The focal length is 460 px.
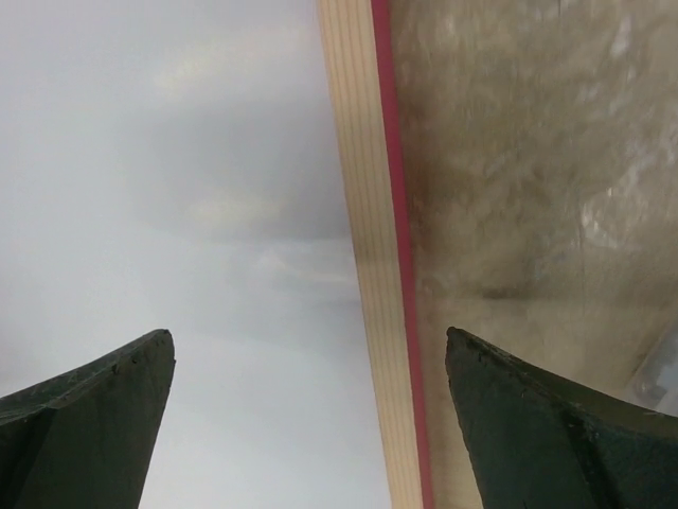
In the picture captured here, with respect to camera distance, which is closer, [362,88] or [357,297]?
[362,88]

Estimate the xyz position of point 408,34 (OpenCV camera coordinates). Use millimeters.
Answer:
(20, -63, 133)

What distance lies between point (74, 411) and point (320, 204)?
0.103 metres

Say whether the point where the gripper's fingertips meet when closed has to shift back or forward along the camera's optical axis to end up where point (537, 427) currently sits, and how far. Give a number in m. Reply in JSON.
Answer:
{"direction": "back", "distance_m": 0.058}

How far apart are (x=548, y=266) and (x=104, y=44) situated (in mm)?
170

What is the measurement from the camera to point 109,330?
0.235m

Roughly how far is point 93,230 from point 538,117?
0.185 meters

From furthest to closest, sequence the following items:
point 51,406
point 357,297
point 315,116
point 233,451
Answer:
point 233,451 > point 357,297 > point 315,116 > point 51,406

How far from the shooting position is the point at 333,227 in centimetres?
16.6

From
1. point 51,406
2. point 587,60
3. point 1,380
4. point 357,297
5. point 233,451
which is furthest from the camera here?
point 1,380

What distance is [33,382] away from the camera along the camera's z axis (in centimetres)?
28.0

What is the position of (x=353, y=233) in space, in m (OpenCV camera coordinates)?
(0.005, -0.007, 0.157)

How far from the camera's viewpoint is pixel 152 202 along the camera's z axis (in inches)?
7.30

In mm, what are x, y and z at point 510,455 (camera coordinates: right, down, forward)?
(37, 44, 102)

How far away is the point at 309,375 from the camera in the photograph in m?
0.206

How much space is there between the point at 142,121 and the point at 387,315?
116mm

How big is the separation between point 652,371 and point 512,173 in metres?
0.084

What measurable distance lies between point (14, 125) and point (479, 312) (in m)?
0.206

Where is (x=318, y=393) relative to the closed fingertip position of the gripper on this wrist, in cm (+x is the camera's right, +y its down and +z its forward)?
(0.1, 3.6, 6.2)

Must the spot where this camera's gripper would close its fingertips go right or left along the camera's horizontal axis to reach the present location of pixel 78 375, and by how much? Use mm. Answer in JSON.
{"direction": "left", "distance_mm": 46}

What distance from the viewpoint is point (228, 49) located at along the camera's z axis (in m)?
0.147

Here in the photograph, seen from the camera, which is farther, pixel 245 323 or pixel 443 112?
pixel 245 323

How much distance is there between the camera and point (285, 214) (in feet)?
0.558

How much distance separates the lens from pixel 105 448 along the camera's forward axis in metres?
0.095

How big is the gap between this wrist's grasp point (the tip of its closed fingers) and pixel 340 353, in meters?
0.050

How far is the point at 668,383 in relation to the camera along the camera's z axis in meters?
0.154

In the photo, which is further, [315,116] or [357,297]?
[357,297]
